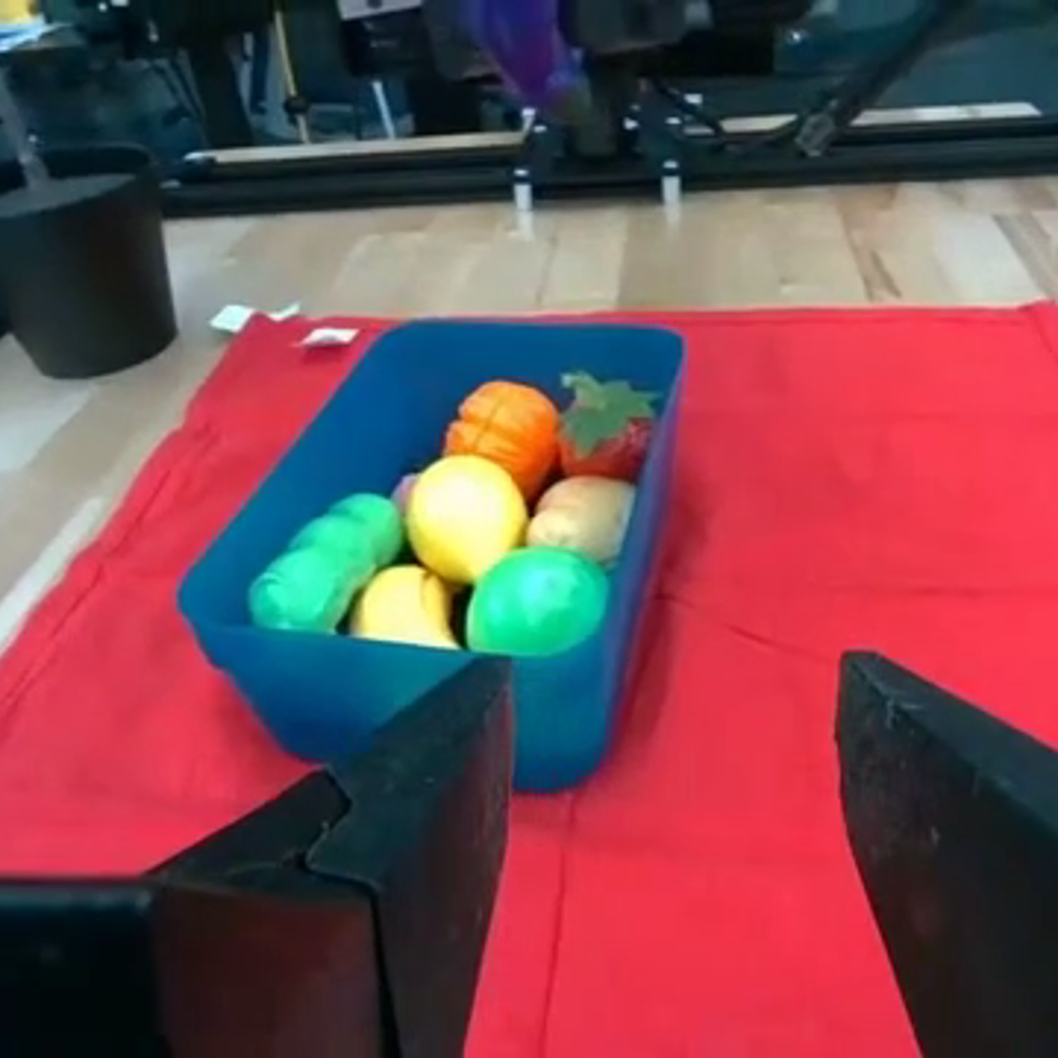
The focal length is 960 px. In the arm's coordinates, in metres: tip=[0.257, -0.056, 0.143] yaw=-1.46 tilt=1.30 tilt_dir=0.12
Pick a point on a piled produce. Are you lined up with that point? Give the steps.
Piled produce: pixel (471, 530)
Going straight down, the gripper lands: below the picture
Error right in the picture ≈ -0.048 m
Error up in the picture ≈ 0.189 m
Picture right, in the arm's axes = (cos(yaw), sin(yaw)) = (cos(-1.46), sin(-1.46)) = (0.111, -0.994)
Picture up, in the arm's axes = (-sin(yaw), cos(yaw)) = (0.994, 0.111)
Move = error right × picture right + error up × picture up = -0.048 × (0.111, -0.994) + 0.189 × (0.994, 0.111) = (0.183, 0.069) m
New position = tip + move = (0.257, -0.056) + (0.183, 0.069) = (0.440, 0.013) m
Distance to move = √(0.183² + 0.069²) = 0.196 m
Lined up (within 0.02 m)? 0.196 ≥ 0.02, so no
